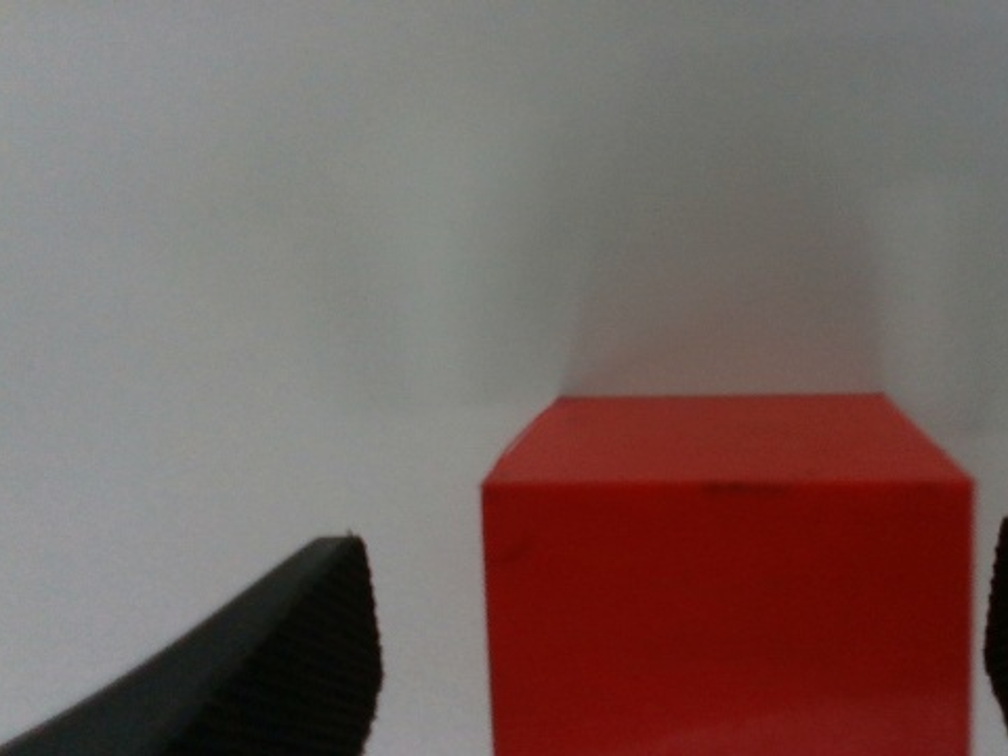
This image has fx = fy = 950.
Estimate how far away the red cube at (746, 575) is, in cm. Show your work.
Actual size ≈ 5.4 cm
Endpoints: (486, 575), (969, 575)
Size in the image = 969 − 486 = 483 px
Depth = focal length × actual size / size in the image = 950 × 5.4 / 483 = 10.6 cm
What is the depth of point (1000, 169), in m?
0.14
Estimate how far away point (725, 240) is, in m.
0.15
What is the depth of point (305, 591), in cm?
10.1
